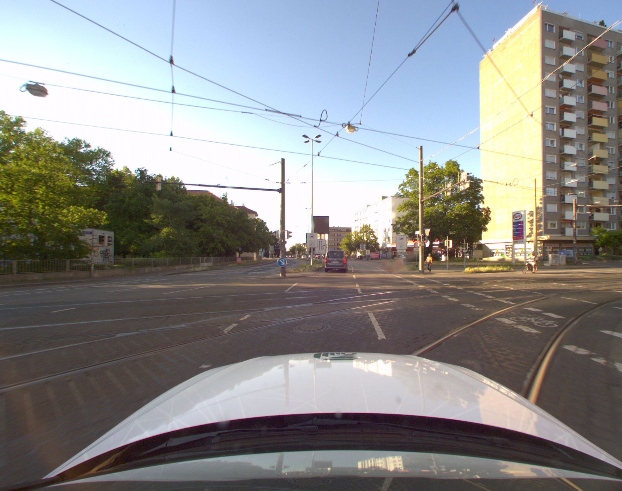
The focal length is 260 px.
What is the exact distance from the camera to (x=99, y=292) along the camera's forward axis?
12.7 m

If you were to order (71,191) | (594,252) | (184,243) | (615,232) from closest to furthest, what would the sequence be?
(71,191) < (184,243) < (615,232) < (594,252)

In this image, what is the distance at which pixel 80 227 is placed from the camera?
20020 mm

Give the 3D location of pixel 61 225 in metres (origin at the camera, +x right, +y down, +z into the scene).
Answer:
(-17.27, -1.35, 19.92)

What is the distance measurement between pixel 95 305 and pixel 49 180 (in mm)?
15549

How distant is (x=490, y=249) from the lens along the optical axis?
168ft

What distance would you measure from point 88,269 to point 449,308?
24991mm

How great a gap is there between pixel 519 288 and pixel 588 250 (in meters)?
49.7

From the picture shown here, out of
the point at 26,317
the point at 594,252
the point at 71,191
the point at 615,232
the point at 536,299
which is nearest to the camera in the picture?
the point at 26,317

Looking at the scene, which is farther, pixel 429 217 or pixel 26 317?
pixel 429 217

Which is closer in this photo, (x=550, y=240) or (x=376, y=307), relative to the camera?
(x=376, y=307)

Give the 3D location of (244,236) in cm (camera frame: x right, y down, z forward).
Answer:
(-1114, -143, 4657)

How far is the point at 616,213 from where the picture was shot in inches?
1733

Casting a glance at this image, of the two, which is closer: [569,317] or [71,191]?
[569,317]

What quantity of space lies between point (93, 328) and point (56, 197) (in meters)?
21.0

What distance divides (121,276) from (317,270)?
16.6m

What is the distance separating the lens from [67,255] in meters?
22.1

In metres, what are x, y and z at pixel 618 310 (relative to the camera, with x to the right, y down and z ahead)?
(8.44, 1.76, 6.56)

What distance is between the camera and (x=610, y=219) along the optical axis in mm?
42681

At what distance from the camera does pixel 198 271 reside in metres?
30.0

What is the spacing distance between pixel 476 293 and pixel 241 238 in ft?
145

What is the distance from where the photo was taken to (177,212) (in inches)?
1320

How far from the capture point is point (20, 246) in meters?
18.3
